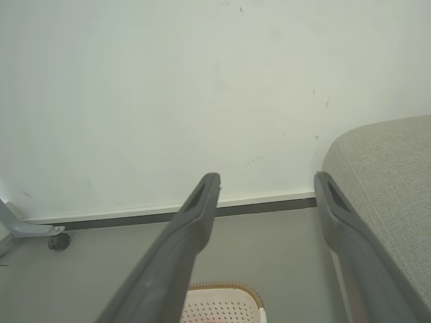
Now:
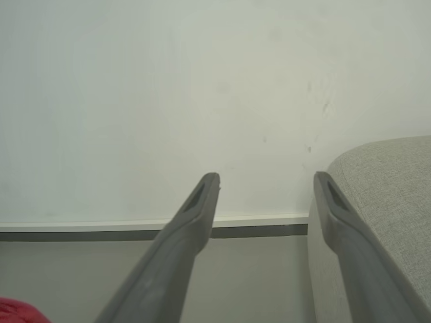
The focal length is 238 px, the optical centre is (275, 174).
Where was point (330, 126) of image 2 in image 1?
[329, 120]
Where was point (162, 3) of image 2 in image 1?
[209, 46]
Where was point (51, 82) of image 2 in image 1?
[131, 104]
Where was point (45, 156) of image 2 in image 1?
[122, 157]
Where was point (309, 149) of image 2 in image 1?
[315, 137]
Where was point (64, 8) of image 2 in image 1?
[142, 53]
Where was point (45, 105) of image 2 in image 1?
[125, 120]
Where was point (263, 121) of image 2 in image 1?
[281, 120]
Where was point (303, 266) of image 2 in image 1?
[317, 227]
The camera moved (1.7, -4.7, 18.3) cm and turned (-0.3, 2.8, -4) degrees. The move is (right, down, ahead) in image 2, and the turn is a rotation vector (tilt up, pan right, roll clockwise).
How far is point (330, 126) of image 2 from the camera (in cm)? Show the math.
Match in image 1: (329, 120)
Lens distortion: small
With the camera's turn undone = (329, 120) rotated by (0.3, -2.8, 4) degrees = (321, 123)
Shift in x = 321 - 330 = -9 px, too small to triangulate
Depth ≈ 46.8 cm
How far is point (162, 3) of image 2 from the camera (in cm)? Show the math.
Match in image 1: (209, 46)
Lens distortion: too large to triangulate
Depth ≈ 36.4 cm
